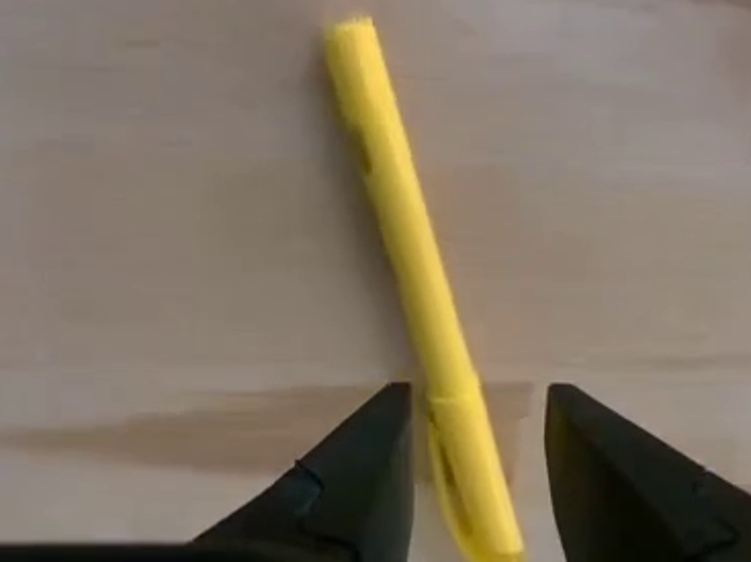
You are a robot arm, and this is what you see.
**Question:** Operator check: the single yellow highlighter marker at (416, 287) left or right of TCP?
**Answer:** Looks like left.

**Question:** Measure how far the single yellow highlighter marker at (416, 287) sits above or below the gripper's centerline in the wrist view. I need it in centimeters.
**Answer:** 1.1 cm up in the tool frame.

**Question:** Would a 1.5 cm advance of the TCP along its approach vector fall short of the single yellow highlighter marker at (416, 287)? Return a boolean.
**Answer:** True

